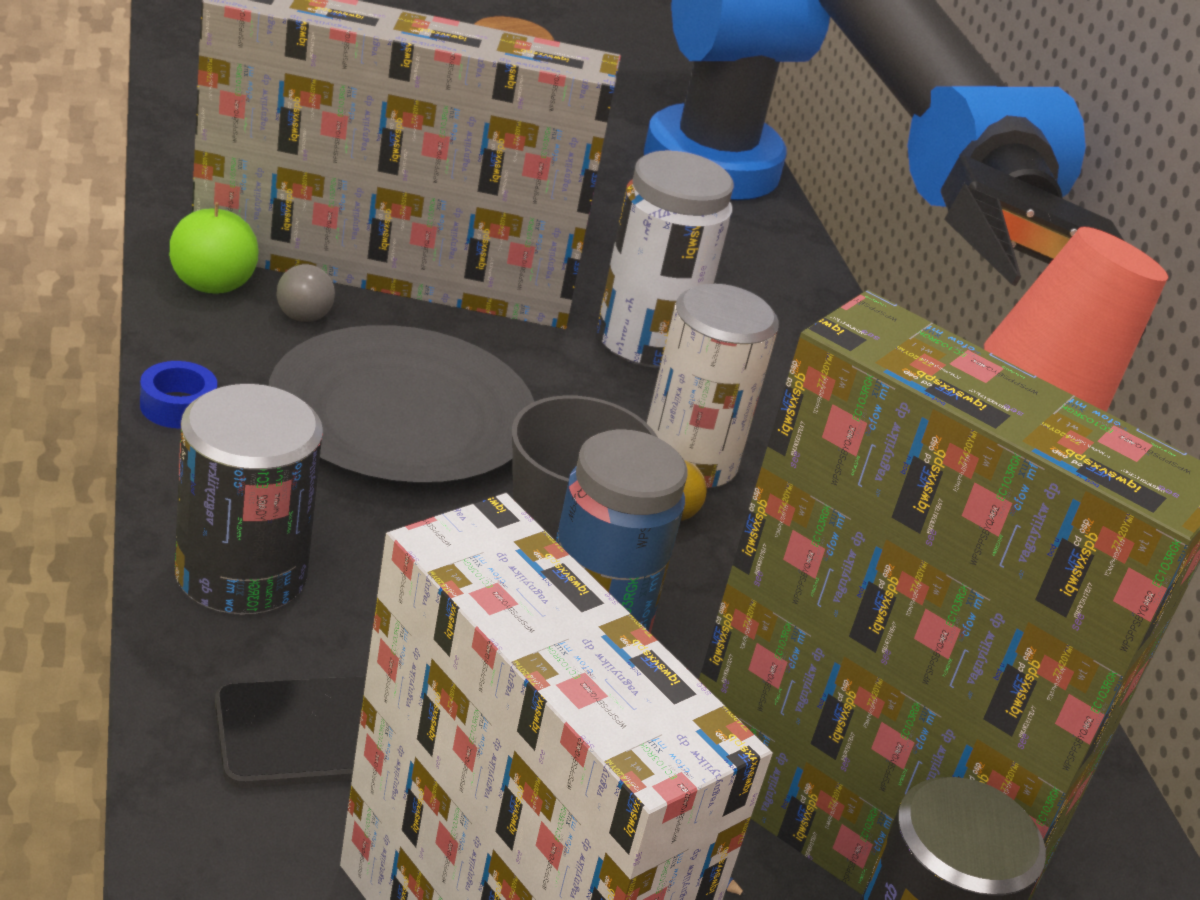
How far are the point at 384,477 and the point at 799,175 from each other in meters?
1.056

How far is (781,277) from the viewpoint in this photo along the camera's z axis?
4.498 ft

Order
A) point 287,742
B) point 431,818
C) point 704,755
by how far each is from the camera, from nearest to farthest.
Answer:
point 704,755, point 431,818, point 287,742

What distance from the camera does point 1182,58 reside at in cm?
125.9

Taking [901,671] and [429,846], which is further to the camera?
[901,671]

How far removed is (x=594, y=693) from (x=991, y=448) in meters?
0.203

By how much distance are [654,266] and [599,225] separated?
22.1 centimetres

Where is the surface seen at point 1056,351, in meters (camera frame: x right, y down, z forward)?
(0.275, -0.059, 1.030)

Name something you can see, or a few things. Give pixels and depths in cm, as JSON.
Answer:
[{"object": "can", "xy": [246, 498], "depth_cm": 89.5}, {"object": "ball", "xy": [305, 293], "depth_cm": 116.8}]

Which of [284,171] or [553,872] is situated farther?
[284,171]

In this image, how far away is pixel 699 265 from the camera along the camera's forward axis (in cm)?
117.9

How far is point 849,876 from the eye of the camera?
0.866m

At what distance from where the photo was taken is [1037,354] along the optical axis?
1.035m

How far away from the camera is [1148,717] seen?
128.1cm

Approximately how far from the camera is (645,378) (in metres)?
1.216

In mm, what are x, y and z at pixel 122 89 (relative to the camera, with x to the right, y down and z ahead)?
(-782, -591, 2804)

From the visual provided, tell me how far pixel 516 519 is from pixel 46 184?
2.002 meters

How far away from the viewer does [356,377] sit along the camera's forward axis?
1145 mm
